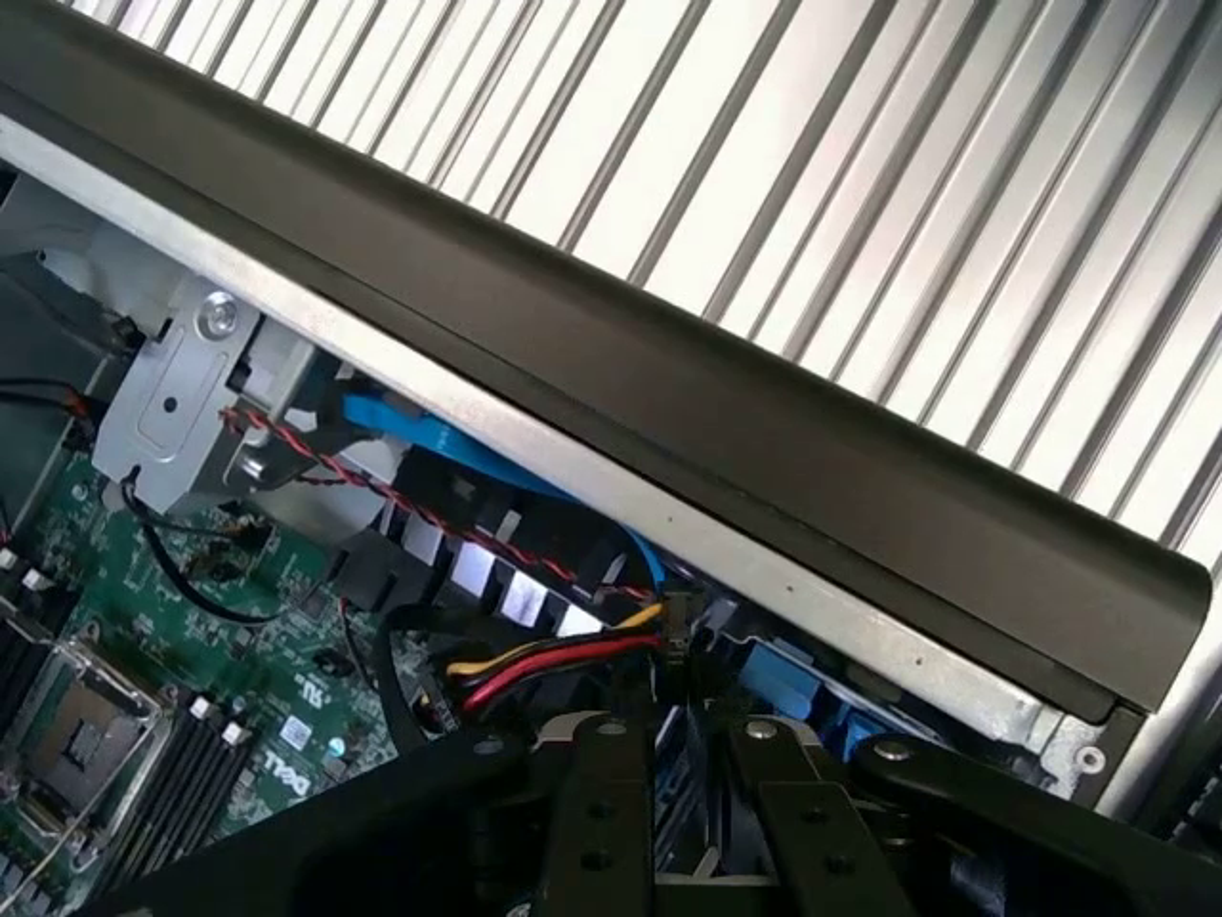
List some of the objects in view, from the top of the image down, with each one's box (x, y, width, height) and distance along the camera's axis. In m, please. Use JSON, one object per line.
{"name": "blue flat cable", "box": [344, 395, 322, 191], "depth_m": 0.184}
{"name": "green circuit board", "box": [23, 457, 370, 382], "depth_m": 0.342}
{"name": "black cable", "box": [120, 478, 161, 149], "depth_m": 0.344}
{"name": "black memory slot", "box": [92, 711, 112, 187], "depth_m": 0.351}
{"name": "black memory slot", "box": [172, 741, 80, 119], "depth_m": 0.347}

